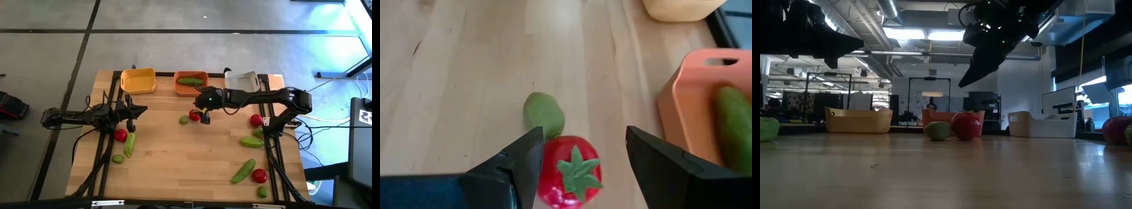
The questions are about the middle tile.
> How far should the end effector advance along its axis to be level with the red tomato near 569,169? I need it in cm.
3.5 cm.
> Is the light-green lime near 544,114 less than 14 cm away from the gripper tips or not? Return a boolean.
True
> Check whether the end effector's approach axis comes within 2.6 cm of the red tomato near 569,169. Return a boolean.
False
